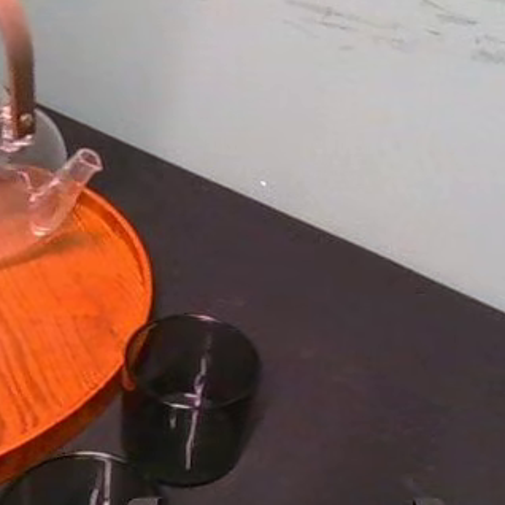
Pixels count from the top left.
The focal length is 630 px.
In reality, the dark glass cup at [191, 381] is 6.1 centimetres wide.
